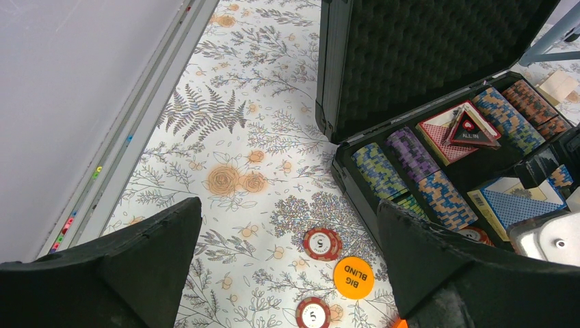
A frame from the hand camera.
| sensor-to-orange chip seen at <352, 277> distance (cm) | 35 |
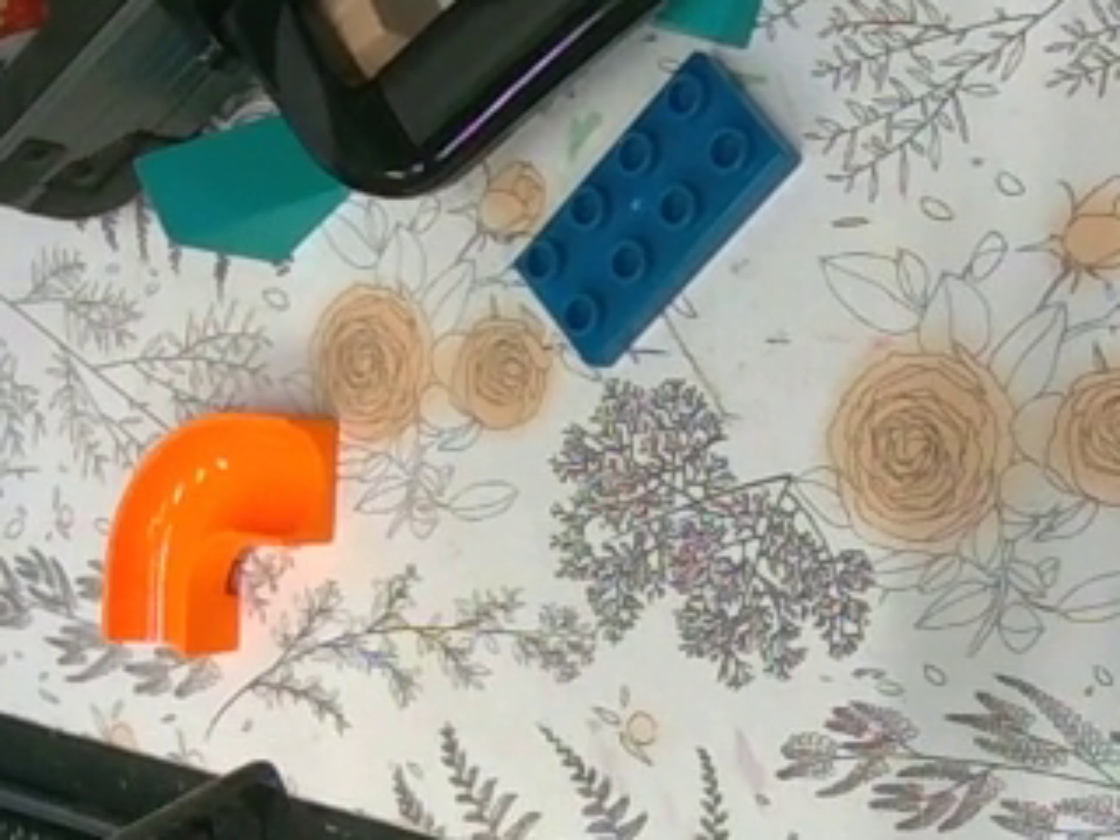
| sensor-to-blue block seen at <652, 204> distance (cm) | 32 |
